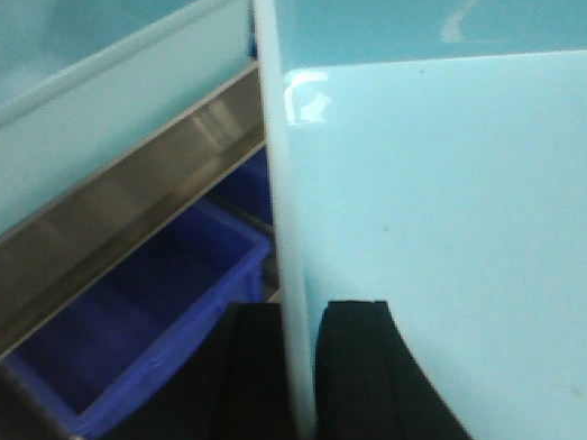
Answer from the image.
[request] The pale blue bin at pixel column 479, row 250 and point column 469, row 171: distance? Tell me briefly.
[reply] About 32 millimeters.
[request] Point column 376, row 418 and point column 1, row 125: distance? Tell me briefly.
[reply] About 308 millimeters.
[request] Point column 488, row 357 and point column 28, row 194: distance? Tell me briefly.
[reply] About 305 millimeters.
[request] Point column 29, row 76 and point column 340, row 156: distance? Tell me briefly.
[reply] About 416 millimeters.
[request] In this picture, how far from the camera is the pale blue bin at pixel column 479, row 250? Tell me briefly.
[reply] Roughly 188 millimeters.
